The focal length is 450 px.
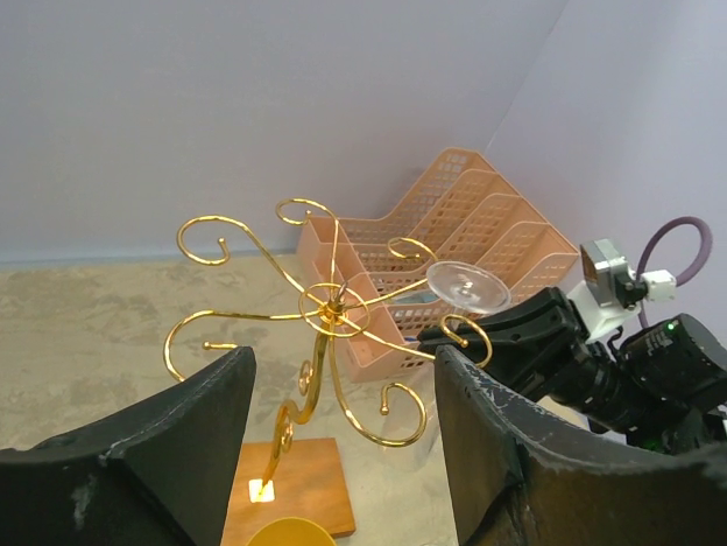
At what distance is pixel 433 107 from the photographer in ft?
2.89

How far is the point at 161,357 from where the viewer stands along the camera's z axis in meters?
0.63

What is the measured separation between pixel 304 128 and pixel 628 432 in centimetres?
64.0

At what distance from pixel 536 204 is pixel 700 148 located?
29.8cm

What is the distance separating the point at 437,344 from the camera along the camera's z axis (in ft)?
1.23

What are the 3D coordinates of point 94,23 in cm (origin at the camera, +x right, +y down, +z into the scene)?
(-32.2, -29.8, 54.6)

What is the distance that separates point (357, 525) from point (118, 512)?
55.6 cm

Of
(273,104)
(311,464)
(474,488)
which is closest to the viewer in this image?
(474,488)

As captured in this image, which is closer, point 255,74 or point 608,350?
point 608,350

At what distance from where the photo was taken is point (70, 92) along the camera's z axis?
581mm

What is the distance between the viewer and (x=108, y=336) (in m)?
0.63

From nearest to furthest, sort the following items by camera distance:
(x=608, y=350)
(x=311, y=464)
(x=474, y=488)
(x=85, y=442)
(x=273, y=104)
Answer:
(x=85, y=442)
(x=474, y=488)
(x=608, y=350)
(x=311, y=464)
(x=273, y=104)

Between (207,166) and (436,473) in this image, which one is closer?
(436,473)

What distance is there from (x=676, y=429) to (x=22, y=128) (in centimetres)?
79.6

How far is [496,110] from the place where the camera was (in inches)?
37.97

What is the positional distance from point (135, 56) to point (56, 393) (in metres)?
0.43

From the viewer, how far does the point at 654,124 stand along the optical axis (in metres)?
0.75

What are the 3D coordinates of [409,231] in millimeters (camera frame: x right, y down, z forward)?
(99, -88, 974)

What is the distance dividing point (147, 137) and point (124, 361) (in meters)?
0.32

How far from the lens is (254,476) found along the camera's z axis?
1.744 ft

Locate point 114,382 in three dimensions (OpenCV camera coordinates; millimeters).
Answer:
(-321, 141, 582)

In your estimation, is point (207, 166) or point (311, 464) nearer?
point (311, 464)

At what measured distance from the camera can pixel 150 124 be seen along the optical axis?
65.3 centimetres
